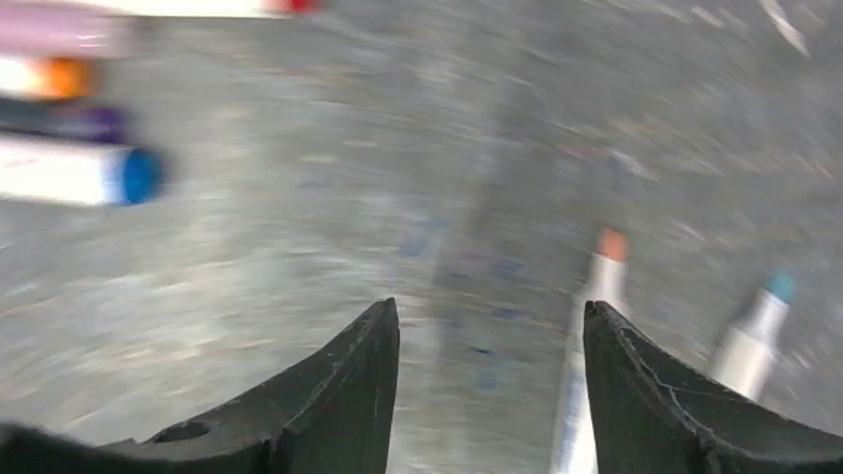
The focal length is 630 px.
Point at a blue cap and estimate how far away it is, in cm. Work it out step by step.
Pixel: (136, 183)
Opposite edges: (123, 204), (149, 154)
Span in the image = √((149 - 123)² + (204 - 154)²) = 56 px
True span ≈ 1.5 cm
Depth = focal length · true span / span in the image = 630 · 1.5 / 56 = 16.9 cm
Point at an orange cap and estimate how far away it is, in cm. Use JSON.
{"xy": [64, 74], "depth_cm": 15.7}
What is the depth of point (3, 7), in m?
0.147
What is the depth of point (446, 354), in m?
0.186
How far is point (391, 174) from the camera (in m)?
0.175
